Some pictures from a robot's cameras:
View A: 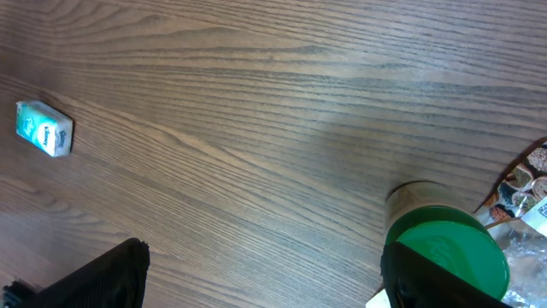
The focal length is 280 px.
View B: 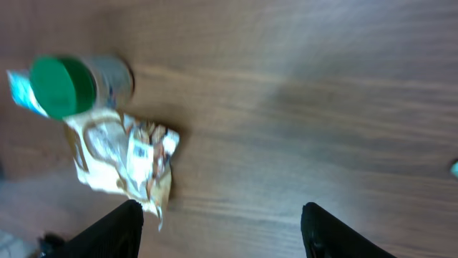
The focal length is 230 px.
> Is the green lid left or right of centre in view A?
right
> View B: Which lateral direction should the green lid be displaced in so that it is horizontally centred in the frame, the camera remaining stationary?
right
